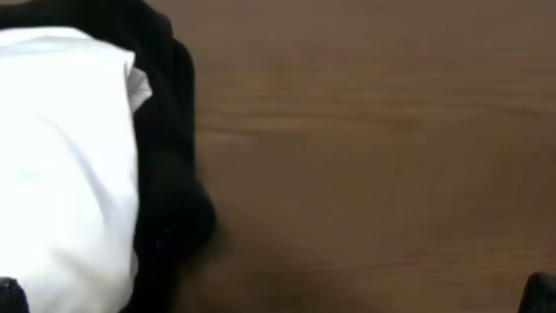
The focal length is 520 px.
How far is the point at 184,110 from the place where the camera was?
0.33 metres

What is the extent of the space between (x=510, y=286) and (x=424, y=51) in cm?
19.6

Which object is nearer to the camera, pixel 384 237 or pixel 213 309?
pixel 213 309

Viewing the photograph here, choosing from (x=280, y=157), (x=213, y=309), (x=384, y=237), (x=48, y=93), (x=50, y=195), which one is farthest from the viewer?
(x=280, y=157)

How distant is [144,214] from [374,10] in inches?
12.10

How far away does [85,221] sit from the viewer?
172 millimetres

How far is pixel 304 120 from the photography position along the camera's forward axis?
339 millimetres

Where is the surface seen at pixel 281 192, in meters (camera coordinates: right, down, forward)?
(0.002, 0.020, 0.298)

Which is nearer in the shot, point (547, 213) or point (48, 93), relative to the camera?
point (48, 93)

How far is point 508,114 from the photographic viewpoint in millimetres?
348

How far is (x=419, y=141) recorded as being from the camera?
32.9 cm

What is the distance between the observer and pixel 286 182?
302mm

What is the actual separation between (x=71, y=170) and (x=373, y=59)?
0.861 ft

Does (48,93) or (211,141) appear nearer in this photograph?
(48,93)

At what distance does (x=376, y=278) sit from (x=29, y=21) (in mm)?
241

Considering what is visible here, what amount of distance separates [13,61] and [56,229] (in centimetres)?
7.9

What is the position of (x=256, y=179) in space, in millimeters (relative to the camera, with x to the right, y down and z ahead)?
(-13, 13, 304)

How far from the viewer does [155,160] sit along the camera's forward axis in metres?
0.21

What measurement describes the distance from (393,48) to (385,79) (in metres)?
0.04

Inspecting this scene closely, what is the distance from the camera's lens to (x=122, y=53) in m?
0.21

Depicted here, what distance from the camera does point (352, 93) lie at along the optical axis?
358 millimetres

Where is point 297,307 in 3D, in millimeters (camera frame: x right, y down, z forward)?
(9, 71, 251)

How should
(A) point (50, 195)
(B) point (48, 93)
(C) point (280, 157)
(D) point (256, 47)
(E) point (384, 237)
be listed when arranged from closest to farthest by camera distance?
(A) point (50, 195), (B) point (48, 93), (E) point (384, 237), (C) point (280, 157), (D) point (256, 47)
